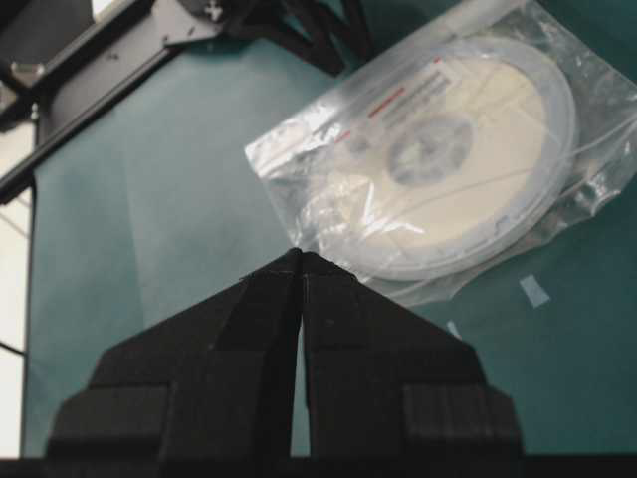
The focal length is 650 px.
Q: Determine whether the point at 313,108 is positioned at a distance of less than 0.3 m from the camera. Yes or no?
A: no
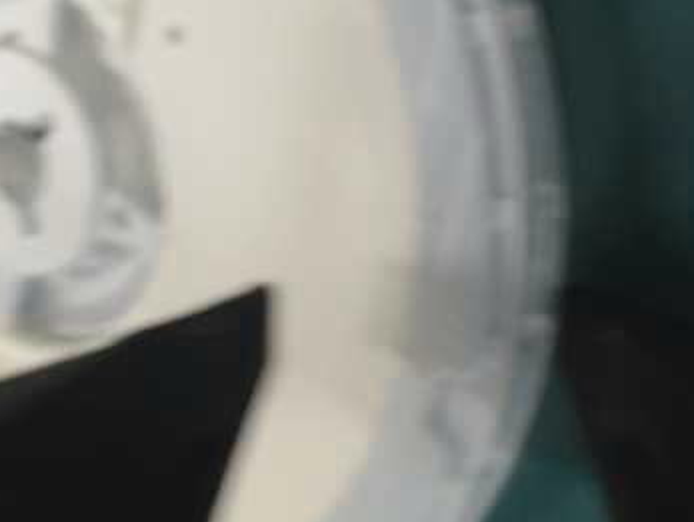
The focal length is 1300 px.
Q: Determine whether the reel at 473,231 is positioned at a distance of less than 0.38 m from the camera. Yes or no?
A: yes
